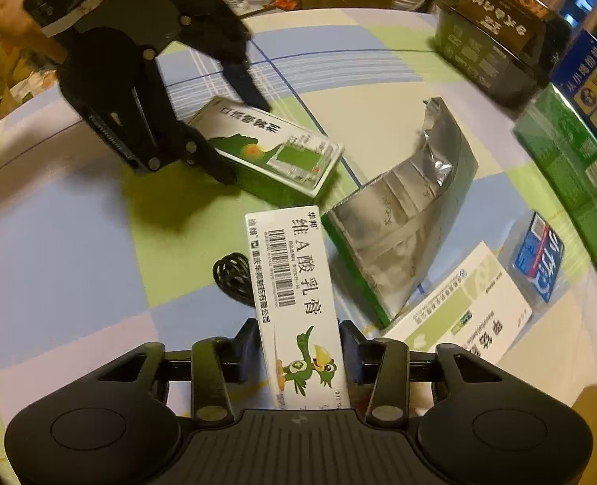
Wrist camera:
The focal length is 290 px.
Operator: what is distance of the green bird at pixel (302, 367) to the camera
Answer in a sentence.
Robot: The green bird at pixel (302, 367) sits about 4.7 inches away.
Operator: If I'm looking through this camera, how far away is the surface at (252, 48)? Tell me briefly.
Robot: Depth: 11.8 inches.
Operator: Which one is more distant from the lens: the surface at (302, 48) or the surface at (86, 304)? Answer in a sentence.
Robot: The surface at (302, 48) is farther.
